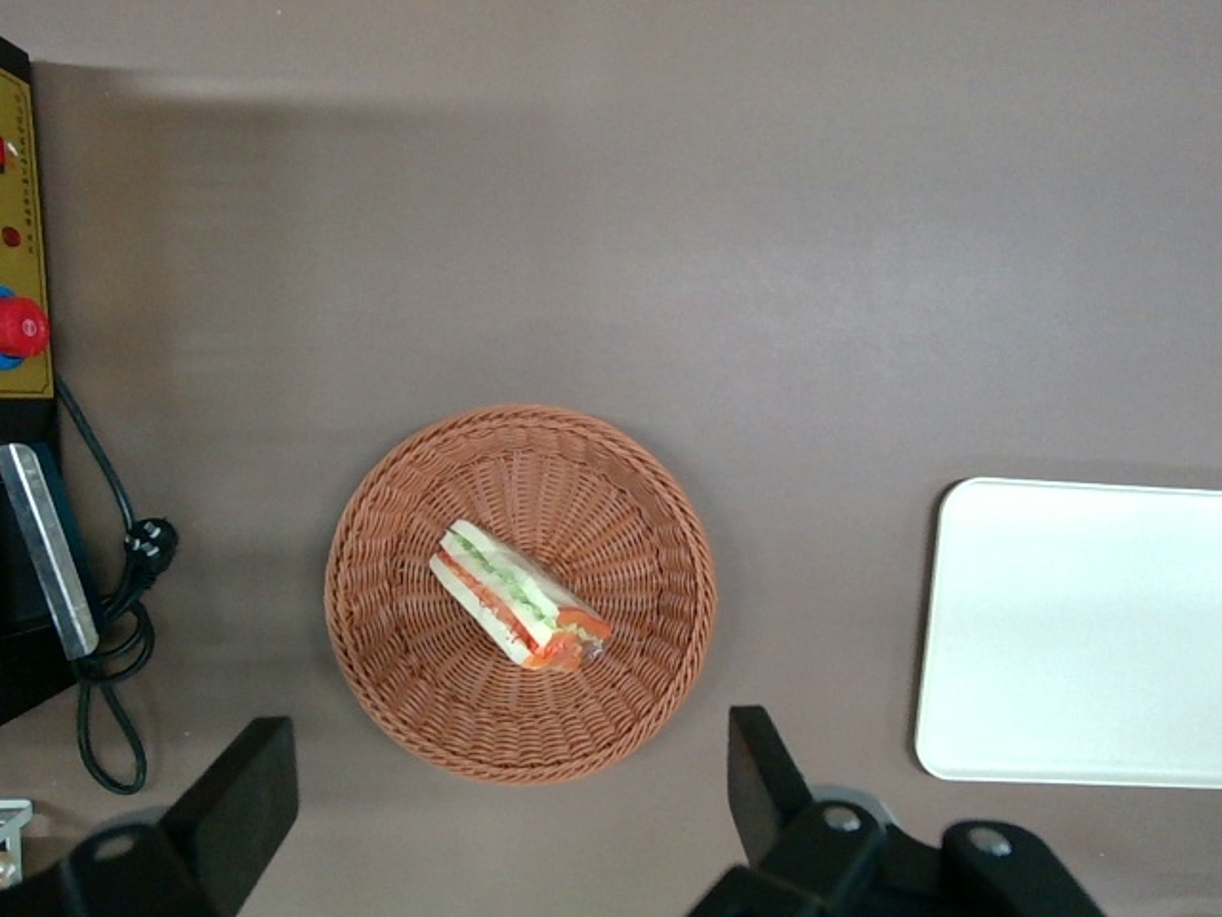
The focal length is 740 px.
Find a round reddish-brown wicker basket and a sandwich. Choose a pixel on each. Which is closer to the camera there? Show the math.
Round reddish-brown wicker basket: pixel (392, 677), depth ≈ 58.1 cm
Sandwich: pixel (516, 597), depth ≈ 50.9 cm
Depths: 50.9 < 58.1
Answer: sandwich
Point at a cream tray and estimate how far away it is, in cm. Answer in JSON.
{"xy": [1079, 629], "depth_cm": 63.8}
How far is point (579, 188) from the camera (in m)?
0.59
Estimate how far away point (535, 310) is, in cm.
59.4
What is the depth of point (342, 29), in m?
0.57
